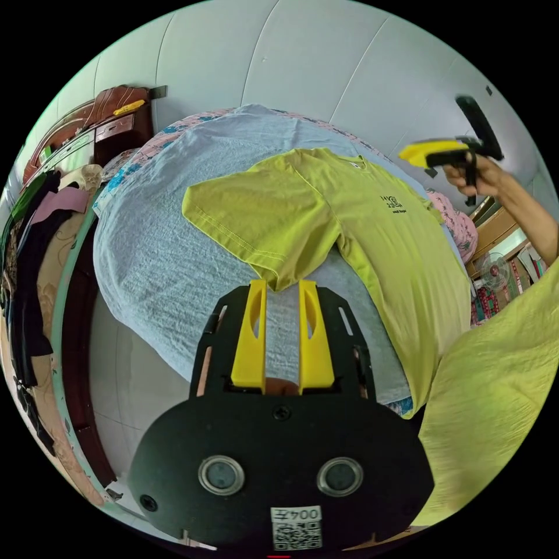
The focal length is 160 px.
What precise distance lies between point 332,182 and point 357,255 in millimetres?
215

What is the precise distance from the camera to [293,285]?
20.5cm

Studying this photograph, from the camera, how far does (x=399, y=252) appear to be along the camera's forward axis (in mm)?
296

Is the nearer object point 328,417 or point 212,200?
point 328,417

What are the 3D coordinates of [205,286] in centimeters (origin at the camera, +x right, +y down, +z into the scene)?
(-8.7, 0.3, 17.3)

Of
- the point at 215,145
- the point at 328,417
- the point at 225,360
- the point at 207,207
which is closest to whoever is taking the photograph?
the point at 328,417

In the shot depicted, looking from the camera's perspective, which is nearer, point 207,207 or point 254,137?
point 207,207

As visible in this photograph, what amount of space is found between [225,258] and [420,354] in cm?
34.7

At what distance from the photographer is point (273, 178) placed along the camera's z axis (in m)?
0.268

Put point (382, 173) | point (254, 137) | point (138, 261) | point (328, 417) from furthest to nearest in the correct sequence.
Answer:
point (382, 173) → point (254, 137) → point (138, 261) → point (328, 417)

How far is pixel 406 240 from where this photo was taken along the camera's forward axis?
328mm

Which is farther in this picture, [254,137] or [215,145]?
[254,137]

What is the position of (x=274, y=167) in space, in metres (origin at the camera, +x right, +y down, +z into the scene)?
(-0.016, -0.239, 0.288)

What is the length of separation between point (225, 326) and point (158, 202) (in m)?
0.248

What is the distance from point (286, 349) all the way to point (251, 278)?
9.1cm

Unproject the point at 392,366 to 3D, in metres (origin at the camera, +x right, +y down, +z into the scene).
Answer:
(0.164, 0.123, 0.193)

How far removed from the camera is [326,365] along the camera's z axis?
6.6cm

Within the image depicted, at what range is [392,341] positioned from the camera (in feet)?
0.662

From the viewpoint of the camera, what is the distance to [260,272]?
0.634 ft

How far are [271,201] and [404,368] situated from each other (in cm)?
33.2

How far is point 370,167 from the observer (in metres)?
0.472

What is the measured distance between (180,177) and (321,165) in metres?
0.328

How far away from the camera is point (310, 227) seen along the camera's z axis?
0.738 ft
